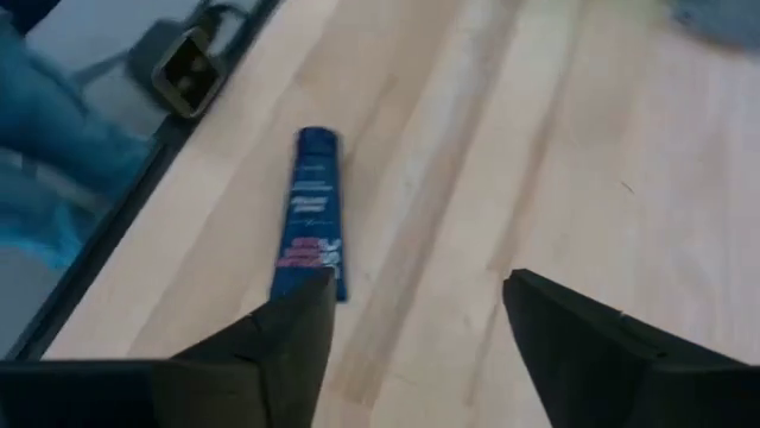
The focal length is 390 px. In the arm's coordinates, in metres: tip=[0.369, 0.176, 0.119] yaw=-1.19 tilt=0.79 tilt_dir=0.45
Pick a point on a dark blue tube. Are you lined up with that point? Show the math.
Dark blue tube: at (312, 230)
Spot straight below the gripper: (415, 336)
Offset right in the image ≈ -0.058 m
Offset up in the image ≈ 0.057 m
Image right, in the arm's axes = (cos(yaw), sin(yaw)) = (cos(-1.19), sin(-1.19)) = (0.372, -0.928)
Image up, in the arm's axes = (-sin(yaw), cos(yaw)) = (0.928, 0.372)
Move = offset right × image right + offset up × image up = -0.058 × (0.372, -0.928) + 0.057 × (0.928, 0.372) = (0.031, 0.075) m
Target = tip + move = (0.369, 0.176) + (0.031, 0.075) = (0.400, 0.251) m
Distance to move = √(0.031² + 0.075²) = 0.081 m
Lined up (within 0.02 m)? 0.081 ≥ 0.02, so no
